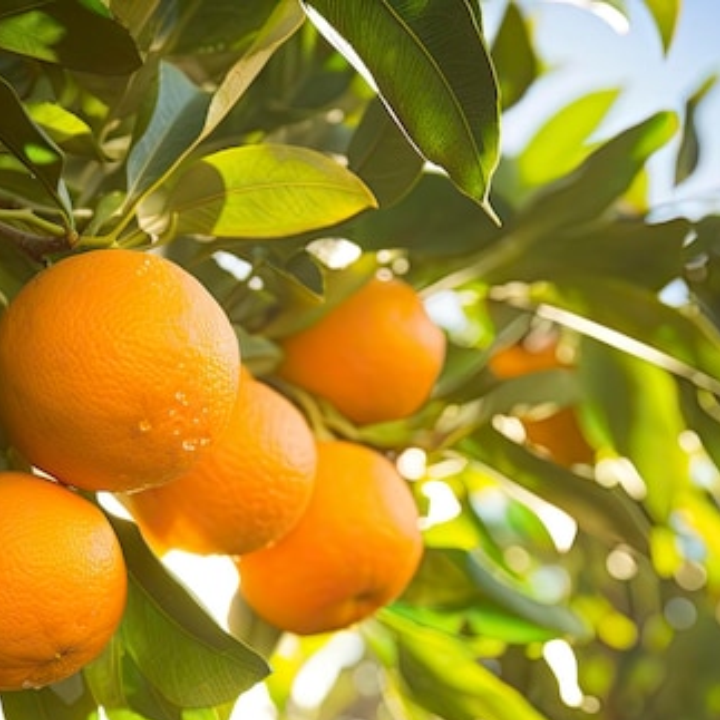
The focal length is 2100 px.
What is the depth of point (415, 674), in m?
0.852
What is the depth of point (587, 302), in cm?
84.4
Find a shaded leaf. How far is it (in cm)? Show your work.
Location: (264, 192)
Endpoints: (168, 199), (368, 190)
Size in the image = sqrt((368 - 168)^2 + (199 - 190)^2) = 200 px
Actual size: about 6.1 cm
Depth = focal length * actual size / size in the image = 2100 * 6.1 / 200 = 64.0 cm
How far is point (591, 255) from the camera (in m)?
0.816
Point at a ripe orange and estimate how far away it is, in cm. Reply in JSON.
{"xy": [114, 371], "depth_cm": 59.4}
